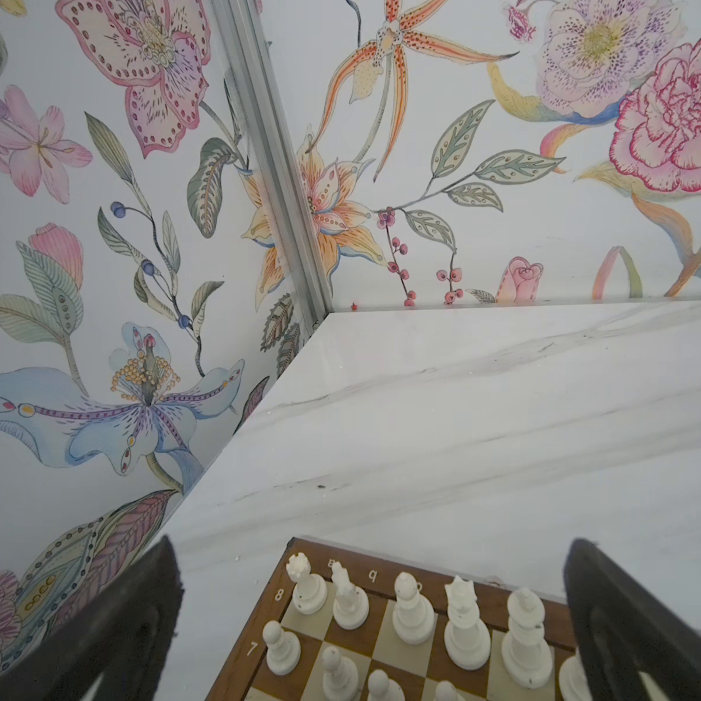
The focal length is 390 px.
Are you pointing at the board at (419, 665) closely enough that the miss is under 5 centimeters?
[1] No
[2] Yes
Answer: [1]
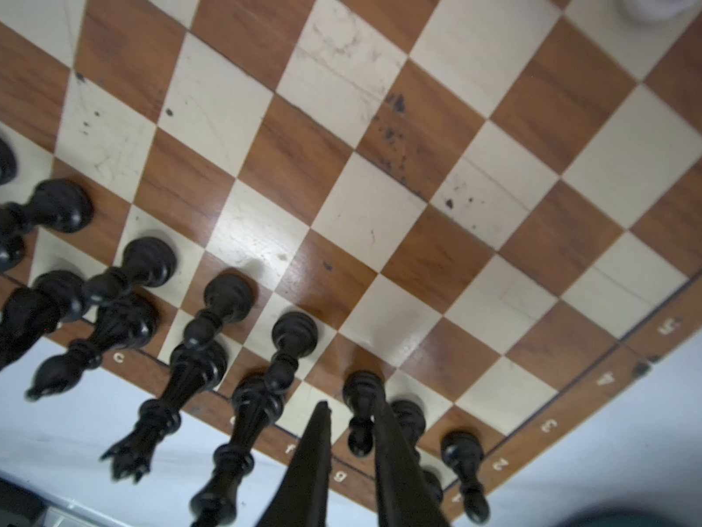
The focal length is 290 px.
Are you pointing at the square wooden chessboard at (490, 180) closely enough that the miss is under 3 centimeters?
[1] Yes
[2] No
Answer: [2]
